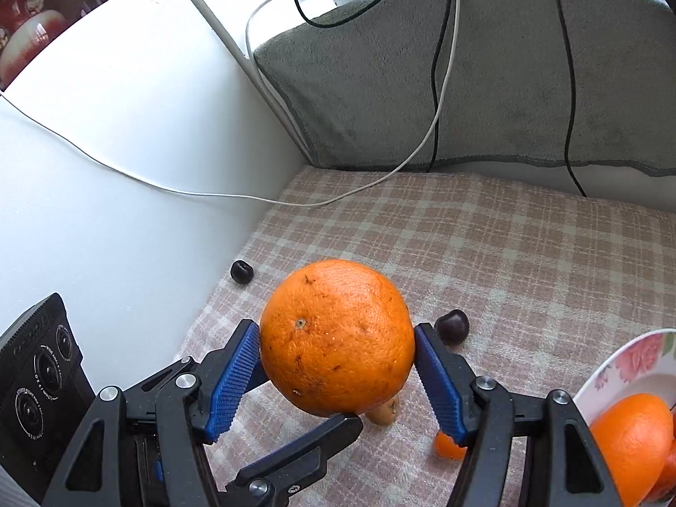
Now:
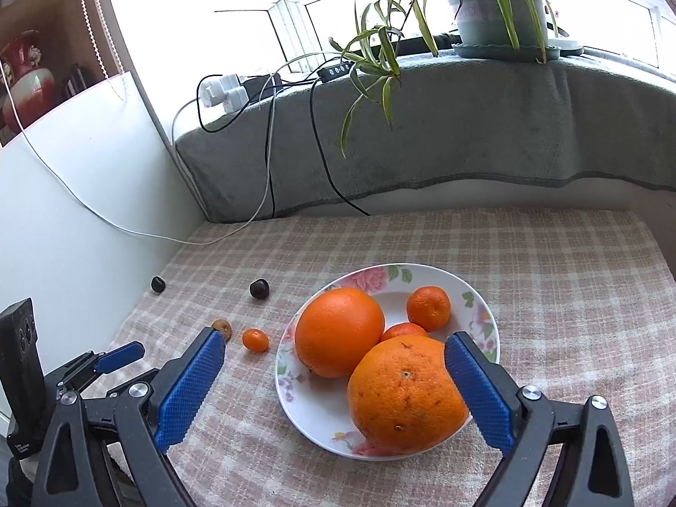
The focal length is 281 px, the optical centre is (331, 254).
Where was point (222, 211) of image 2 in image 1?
[336, 152]
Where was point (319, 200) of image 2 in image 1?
[513, 155]
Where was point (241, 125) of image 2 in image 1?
[383, 18]
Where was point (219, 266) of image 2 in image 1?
[350, 252]
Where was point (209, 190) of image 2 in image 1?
[314, 123]
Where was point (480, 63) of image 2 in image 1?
out of view
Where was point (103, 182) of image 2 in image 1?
[136, 127]
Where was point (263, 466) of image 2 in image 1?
out of view
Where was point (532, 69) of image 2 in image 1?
out of view
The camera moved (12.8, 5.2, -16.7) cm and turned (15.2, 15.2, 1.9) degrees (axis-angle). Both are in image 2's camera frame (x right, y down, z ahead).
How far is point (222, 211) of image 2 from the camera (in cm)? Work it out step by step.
Match in image 1: (336, 152)
Lens distortion: too large to triangulate
Estimated depth ≈ 54.7 cm
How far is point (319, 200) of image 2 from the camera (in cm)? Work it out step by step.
Match in image 1: (513, 155)
Lens distortion: too large to triangulate
Estimated depth ≈ 44.0 cm
